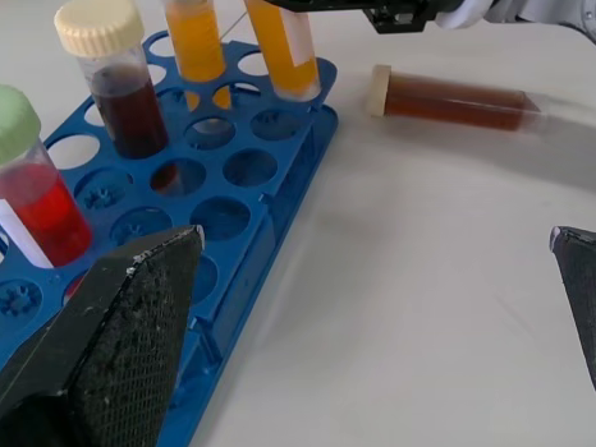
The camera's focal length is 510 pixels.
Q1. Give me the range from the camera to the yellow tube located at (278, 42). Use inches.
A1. About 10.3 in.

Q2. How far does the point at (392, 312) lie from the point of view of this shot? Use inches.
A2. About 9.9 in.

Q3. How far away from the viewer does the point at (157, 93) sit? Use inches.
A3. About 11.8 in.

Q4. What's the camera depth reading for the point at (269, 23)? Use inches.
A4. About 10.0 in.

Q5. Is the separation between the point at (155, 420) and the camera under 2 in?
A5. No.

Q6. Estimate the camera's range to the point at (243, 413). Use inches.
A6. About 8.9 in.

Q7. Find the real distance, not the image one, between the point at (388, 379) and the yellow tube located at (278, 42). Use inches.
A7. About 6.9 in.

